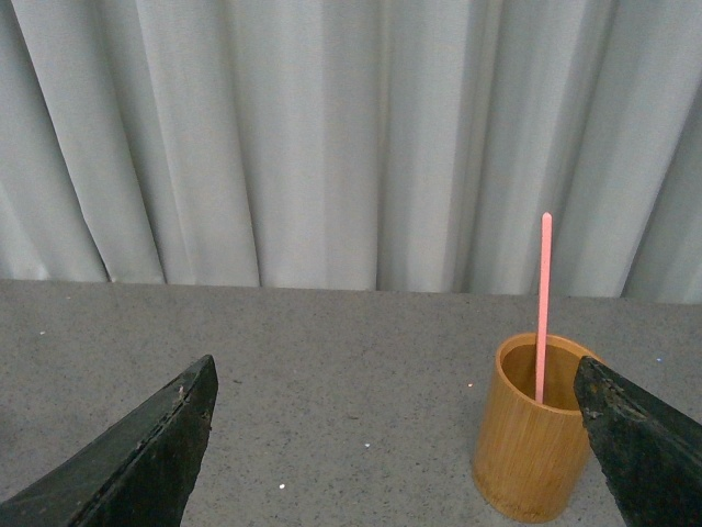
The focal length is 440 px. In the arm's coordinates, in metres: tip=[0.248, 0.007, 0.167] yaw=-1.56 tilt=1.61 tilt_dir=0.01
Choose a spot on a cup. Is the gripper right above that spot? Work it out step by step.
Cup: pixel (532, 452)
Spot straight below the gripper: below the image
Gap right in the image ≈ 0.113 m
Gap up in the image ≈ 0.132 m
Image right, in the arm's axes = (cos(yaw), sin(yaw)) = (cos(-1.56), sin(-1.56)) = (0.011, -1.000)
Image up, in the arm's axes = (-sin(yaw), cos(yaw)) = (1.000, 0.011)
Move = gap right * image right + gap up * image up = 0.113 * (0.011, -1.000) + 0.132 * (1.000, 0.011) = (0.133, -0.112) m
New position = tip + move = (0.248, 0.007) + (0.133, -0.112) = (0.381, -0.105) m
Distance to move = sqrt(0.133^2 + (-0.112)^2) = 0.174 m
Lined up (within 0.02 m)? 0.174 >= 0.02, so no
